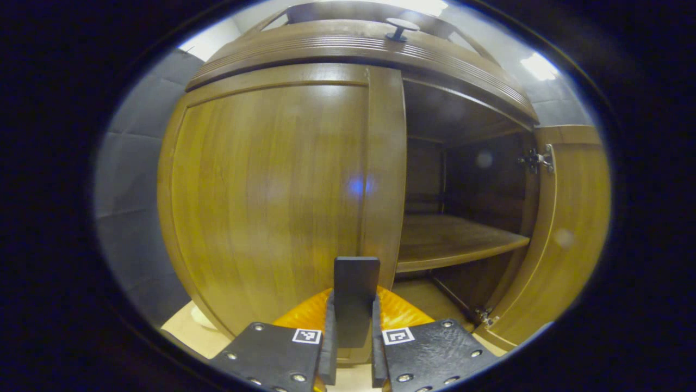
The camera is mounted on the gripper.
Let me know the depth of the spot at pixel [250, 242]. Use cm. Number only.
14.2
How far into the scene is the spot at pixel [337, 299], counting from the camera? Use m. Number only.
0.102
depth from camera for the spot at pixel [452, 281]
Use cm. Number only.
40.2
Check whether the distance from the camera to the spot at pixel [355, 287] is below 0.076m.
no
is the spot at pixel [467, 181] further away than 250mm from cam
yes
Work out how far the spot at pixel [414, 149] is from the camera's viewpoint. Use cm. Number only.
50.5
